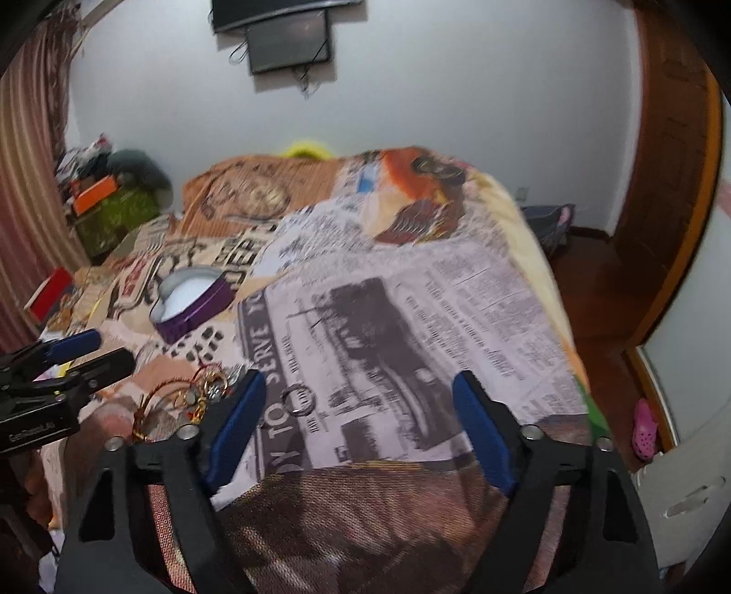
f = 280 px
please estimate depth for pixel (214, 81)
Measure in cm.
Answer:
~100.3 cm
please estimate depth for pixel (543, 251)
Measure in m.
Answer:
~1.230 m
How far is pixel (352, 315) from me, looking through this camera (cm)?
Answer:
~24.9 cm
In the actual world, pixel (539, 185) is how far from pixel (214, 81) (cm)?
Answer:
~192.8 cm
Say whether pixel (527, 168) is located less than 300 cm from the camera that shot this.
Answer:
Yes
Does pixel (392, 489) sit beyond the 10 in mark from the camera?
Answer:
No
